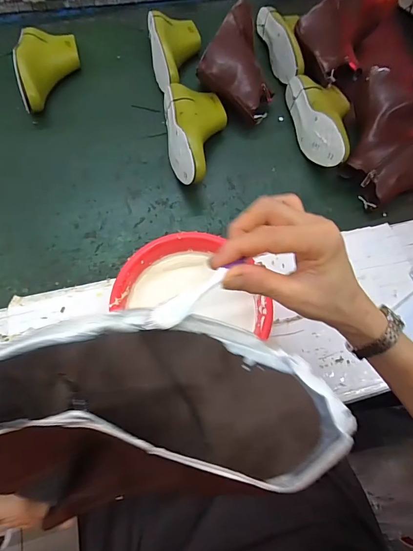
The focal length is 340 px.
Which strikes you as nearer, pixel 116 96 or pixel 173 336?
pixel 173 336

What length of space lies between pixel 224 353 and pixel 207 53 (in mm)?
625

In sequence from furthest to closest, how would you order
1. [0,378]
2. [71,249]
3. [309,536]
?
[71,249] → [309,536] → [0,378]

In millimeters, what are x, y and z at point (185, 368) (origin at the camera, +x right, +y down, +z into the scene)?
(-14, 63, 230)

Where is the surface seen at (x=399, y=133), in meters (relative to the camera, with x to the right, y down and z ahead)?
(0.367, -0.271, 0.648)

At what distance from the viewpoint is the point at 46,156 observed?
2.136 feet

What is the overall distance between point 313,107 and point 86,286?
0.529m

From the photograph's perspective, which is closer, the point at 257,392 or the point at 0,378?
the point at 0,378

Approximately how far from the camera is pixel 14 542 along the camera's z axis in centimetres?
95.5

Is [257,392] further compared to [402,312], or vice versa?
[402,312]

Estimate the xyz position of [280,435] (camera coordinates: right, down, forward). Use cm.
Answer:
(4.7, 10.2, 21.6)

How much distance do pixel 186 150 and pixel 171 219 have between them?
0.378ft

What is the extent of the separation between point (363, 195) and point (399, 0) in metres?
0.693

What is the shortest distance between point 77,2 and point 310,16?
0.555 m

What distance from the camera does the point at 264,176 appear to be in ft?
2.095

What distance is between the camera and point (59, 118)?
68.9 cm

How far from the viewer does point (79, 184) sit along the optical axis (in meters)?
0.616

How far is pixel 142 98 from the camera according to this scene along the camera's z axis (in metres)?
0.708

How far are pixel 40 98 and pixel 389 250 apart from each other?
2.255 feet

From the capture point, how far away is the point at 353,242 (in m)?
0.540

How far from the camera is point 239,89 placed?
0.645 metres

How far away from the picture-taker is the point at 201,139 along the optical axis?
22.52 inches

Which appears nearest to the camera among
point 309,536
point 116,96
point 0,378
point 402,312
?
point 0,378
